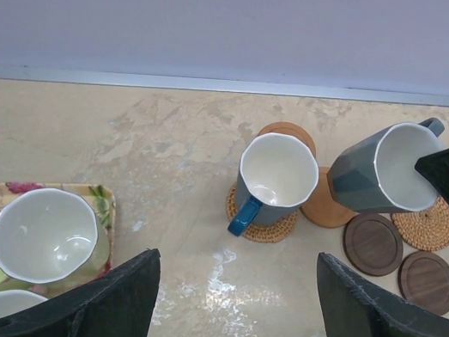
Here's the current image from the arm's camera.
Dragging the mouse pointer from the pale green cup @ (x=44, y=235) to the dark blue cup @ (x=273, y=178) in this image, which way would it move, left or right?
right
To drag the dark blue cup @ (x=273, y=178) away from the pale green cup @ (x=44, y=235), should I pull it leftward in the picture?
no
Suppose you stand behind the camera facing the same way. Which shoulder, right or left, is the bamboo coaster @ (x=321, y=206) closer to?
right
